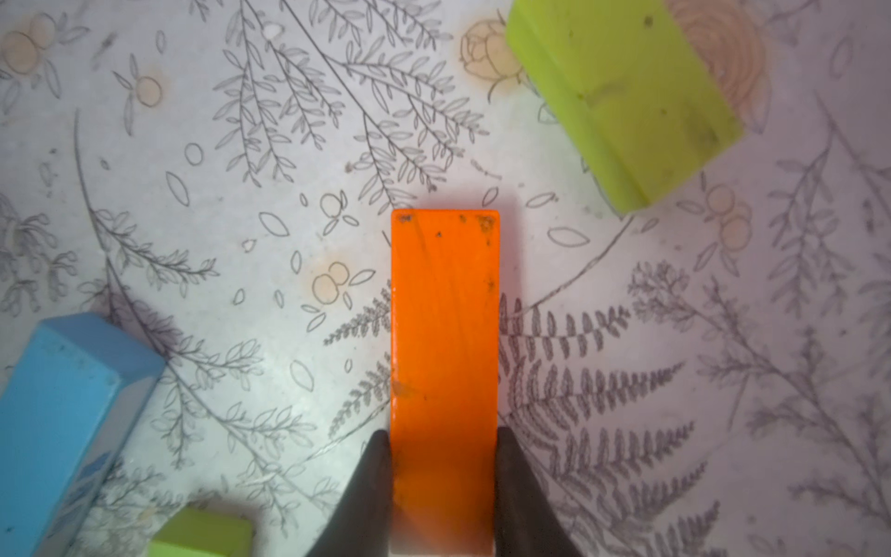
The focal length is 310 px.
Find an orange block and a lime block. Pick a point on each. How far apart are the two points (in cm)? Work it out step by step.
Orange block: pixel (443, 314), depth ≈ 8.2 cm
Lime block: pixel (622, 91), depth ≈ 7.9 cm
Difference in the image plane ≈ 7.0 cm
Depth difference = 8.2 - 7.9 = 0.3 cm
Distance = √(difference in the image plane² + depth difference²) = √(7.0² + 0.3²) = 7.0 cm
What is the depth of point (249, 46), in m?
0.095
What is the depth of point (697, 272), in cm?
9.5
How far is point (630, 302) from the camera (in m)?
0.096
